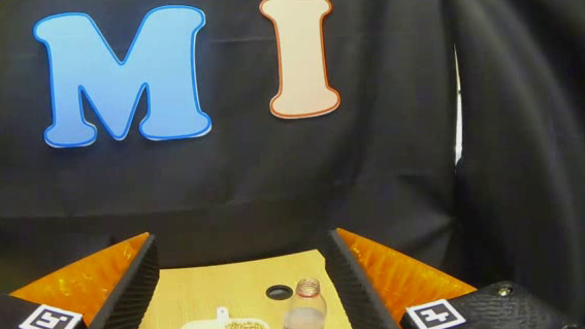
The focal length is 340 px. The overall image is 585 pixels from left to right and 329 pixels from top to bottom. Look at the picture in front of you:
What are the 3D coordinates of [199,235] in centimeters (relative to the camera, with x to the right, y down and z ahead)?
(-19.5, 18.3, 69.3)

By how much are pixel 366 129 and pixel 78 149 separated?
2.098 feet

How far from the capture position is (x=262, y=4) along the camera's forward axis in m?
0.608

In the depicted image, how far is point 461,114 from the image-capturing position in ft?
2.588

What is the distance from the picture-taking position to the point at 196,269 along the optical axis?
693mm

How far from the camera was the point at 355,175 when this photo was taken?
0.807 metres

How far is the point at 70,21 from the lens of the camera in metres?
0.462

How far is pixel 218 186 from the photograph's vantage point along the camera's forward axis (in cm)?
68.0

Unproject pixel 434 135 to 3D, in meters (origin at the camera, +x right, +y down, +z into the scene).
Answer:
(0.370, -0.067, 0.800)

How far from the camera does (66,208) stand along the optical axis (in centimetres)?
56.5

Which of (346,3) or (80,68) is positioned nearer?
(80,68)

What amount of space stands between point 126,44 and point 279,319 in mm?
652

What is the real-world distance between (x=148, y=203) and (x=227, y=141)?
0.221 meters

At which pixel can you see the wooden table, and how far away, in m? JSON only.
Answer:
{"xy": [245, 284], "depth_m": 0.660}

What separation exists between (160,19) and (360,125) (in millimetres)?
520

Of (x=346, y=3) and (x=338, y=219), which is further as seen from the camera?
(x=338, y=219)

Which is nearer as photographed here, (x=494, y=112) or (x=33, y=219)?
(x=33, y=219)

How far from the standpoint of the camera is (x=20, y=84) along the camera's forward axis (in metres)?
0.455
